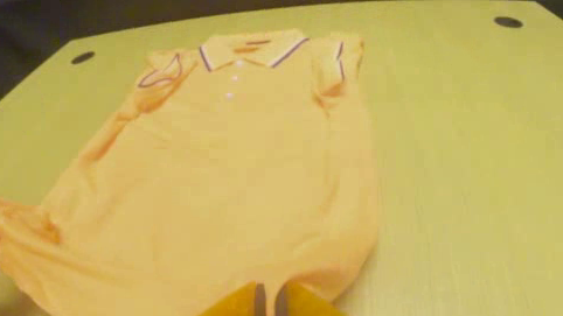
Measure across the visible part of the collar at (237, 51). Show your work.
Physical size ≈ 15.3 cm
Opposite edges: (200, 54), (297, 47)
Size in pixels = √((297 − 200)² + (54 − 47)²) = 97 px
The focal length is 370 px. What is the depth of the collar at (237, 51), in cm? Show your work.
Depth = focal length × physical size ÷ size in pixels = 370 × 15.3 ÷ 97 = 58.4 cm
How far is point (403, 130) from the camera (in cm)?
36.5
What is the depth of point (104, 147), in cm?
40.7
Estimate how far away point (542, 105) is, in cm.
35.2
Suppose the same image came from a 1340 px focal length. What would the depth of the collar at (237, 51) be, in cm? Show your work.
Depth = focal length × physical size ÷ size in pixels = 1340 × 15.3 ÷ 97 = 211.4 cm
